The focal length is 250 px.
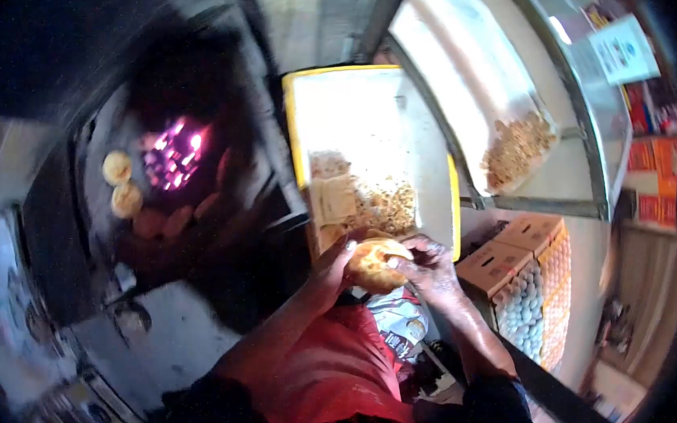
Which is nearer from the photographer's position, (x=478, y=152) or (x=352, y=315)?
(x=478, y=152)

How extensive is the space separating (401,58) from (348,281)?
0.544 metres

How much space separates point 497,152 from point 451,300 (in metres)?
0.484

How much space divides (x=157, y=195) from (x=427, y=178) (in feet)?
2.754

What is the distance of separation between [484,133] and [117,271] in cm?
106.7

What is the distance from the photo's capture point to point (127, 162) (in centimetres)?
49.5

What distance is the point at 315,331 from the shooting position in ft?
1.905

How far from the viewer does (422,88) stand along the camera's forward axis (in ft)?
1.772

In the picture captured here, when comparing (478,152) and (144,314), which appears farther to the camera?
(144,314)

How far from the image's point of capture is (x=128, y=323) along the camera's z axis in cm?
90.3

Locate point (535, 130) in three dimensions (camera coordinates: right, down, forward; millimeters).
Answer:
(650, -256, 573)

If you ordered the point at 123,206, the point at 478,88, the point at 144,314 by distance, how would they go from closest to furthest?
the point at 123,206, the point at 478,88, the point at 144,314

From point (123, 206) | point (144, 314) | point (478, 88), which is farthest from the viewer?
point (144, 314)

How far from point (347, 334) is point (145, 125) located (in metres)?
0.826

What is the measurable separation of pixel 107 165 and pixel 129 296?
2.861ft

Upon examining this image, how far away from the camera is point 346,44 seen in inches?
22.03

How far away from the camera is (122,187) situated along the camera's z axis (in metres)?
0.475

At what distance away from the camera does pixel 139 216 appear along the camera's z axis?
0.507 m

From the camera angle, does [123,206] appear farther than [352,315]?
No

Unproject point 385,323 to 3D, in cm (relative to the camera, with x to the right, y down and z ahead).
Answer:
(22.7, 52.3, 105.0)

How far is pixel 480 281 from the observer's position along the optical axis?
0.899 meters

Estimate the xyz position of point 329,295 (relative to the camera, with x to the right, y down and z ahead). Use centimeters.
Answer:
(-1.4, 13.2, 37.0)

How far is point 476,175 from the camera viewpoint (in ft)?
1.824
